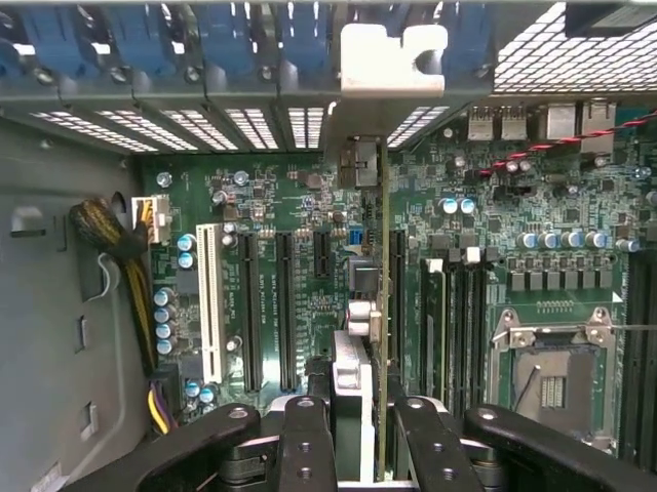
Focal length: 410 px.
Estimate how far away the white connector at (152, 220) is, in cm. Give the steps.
Actual span ≈ 2.4 cm
Edge pixels: (151, 196), (153, 243)
Span in pixels = √((153 − 151)² + (243 − 196)²) = 47 px
Distance from the camera = focal length × actual span ÷ span in pixels = 410 × 2.4 ÷ 47 = 20.9 cm
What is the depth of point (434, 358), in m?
0.234
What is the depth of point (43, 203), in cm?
14.6
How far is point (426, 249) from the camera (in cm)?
23.0
